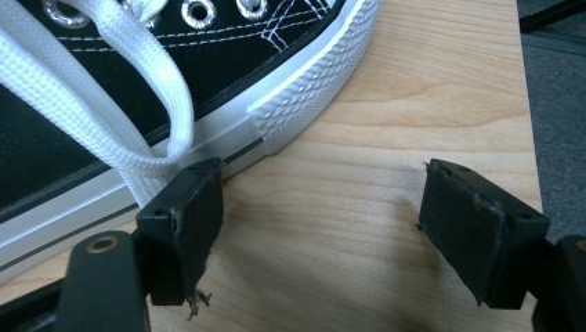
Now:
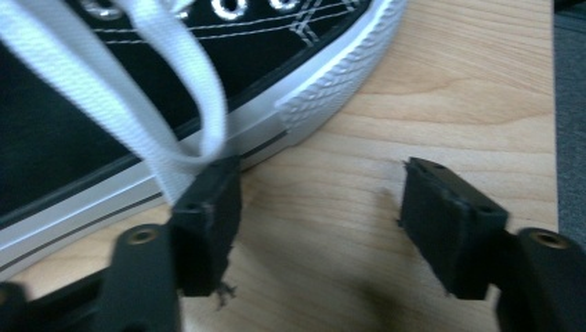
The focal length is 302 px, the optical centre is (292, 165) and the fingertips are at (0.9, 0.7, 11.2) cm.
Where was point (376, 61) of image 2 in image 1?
[350, 69]
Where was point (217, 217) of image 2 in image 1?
[188, 222]
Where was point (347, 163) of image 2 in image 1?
[327, 170]
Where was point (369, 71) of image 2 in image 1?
[344, 79]
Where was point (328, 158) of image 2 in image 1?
[307, 166]
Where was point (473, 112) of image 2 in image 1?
[450, 115]
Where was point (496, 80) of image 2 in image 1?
[471, 85]
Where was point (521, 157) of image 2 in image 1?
[501, 156]
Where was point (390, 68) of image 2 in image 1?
[366, 77]
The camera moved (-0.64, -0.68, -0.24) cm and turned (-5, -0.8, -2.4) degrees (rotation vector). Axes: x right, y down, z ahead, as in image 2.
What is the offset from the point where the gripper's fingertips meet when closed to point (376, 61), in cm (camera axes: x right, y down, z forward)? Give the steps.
Same point in image 1: (350, 69)
Lens distortion: small
Without the rotation = (350, 69) rotated by (5, 0.8, 2.4) degrees = (361, 41)
Parallax in y = 41 − 61 = -20 px
Pixels from centre = 41 − 165 = -124 px
Depth = (focal length × move down − pixels from centre × move ahead) ÷ parallax = (302 × (-0.68) − (-124) × (-0.24)) ÷ (-20) = (-205.36 − 29.76) ÷ (-20) = -235.12 ÷ (-20) = 11.8 cm
Right of the camera = (x − centre x) × depth ÷ focal length = (376 − 292) × 11.8 ÷ 302 = 3.3 cm
Down from the camera = (y − centre y) × depth ÷ focal length = (61 − 165) × 11.8 ÷ 302 = -4.1 cm
Offset = (right, down, depth) − fingertips = (3.3, -4.1, 11.8) − (0.9, 0.7, 11.2) = (2.4, -4.8, 0.6) cm
Between the fingers? no
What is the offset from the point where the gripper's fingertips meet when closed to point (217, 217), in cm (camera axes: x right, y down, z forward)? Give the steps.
Same point in image 1: (188, 222)
Lens distortion: small
Without the rotation = (188, 222) rotated by (5, 0.8, 2.4) degrees = (192, 191)
Parallax in y = 191 − 217 = -26 px
Pixels from centre = 191 − 165 = 26 px
Depth = (focal length × move down − pixels from centre × move ahead) ÷ parallax = (302 × (-0.68) − 26 × (-0.24)) ÷ (-26) = (-205.36 − (-6.24)) ÷ (-26) = -199.12 ÷ (-26) = 7.7 cm
Right of the camera = (x − centre x) × depth ÷ focal length = (217 − 292) × 7.7 ÷ 302 = -1.9 cm
Down from the camera = (y − centre y) × depth ÷ focal length = (217 − 165) × 7.7 ÷ 302 = 1.3 cm
Offset = (right, down, depth) − fingertips = (-1.9, 1.3, 7.7) − (0.9, 0.7, 11.2) = (-2.8, 0.6, -3.5) cm
Between the fingers? maybe
